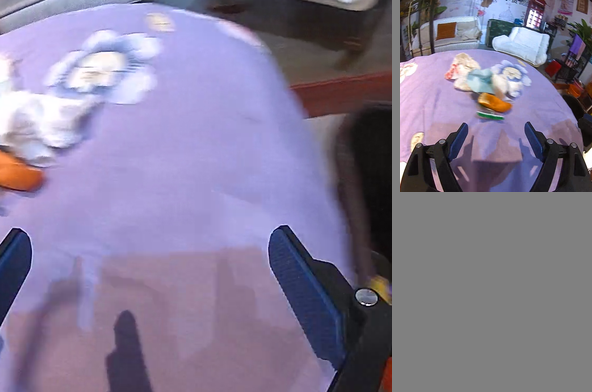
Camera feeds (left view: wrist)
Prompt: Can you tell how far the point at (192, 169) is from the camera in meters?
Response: 0.215

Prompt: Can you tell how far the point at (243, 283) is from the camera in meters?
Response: 0.162

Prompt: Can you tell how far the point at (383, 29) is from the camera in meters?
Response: 1.103

